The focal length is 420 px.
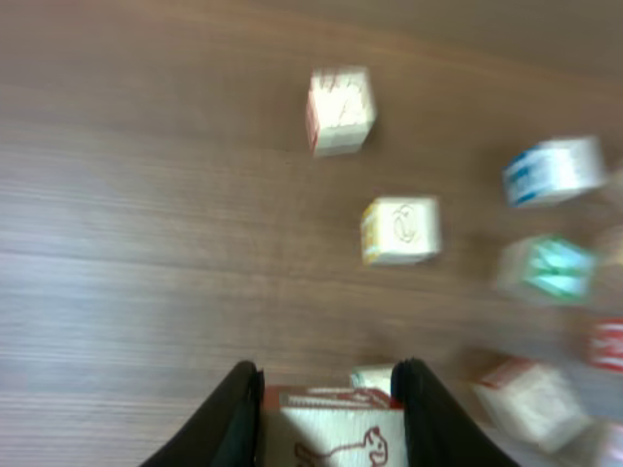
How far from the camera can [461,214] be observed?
270mm

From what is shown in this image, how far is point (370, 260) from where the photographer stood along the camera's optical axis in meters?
0.250

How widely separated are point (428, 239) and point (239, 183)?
0.119 m

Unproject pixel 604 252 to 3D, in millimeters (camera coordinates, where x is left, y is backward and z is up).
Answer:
(-198, -273, -13)

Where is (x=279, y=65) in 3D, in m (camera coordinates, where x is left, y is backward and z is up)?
(0.021, -0.285, 0.113)

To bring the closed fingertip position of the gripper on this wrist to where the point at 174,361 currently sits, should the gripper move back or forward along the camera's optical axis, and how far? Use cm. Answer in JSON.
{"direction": "forward", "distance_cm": 13.9}

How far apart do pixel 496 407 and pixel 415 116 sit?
189 millimetres

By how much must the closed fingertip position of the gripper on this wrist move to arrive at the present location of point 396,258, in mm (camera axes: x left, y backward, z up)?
(-46, -149, 19)

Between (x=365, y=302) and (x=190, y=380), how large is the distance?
0.107m

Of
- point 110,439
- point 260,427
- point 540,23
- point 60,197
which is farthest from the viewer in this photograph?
point 540,23

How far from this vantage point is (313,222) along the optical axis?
260 mm

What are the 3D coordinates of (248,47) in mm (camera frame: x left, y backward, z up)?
(42, -286, 126)

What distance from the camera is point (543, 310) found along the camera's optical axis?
0.259m

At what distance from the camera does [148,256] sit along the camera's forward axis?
9.72 inches

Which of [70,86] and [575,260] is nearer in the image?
[575,260]

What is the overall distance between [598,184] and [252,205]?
9.42 inches

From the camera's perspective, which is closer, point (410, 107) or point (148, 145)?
point (148, 145)

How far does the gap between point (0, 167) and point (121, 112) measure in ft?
0.244

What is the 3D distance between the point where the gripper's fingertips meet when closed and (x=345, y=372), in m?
0.153

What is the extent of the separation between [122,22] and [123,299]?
0.596 ft

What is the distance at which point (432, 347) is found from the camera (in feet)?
0.814

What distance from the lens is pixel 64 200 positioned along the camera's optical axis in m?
0.251

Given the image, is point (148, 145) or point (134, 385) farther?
point (148, 145)

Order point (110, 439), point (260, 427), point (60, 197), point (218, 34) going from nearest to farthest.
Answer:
point (260, 427), point (110, 439), point (60, 197), point (218, 34)

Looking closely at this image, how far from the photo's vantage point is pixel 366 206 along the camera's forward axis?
0.266m

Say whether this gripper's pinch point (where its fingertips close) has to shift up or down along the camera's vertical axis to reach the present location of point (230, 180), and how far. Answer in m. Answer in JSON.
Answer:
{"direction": "up", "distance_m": 0.066}

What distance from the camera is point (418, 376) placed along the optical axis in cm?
8.1
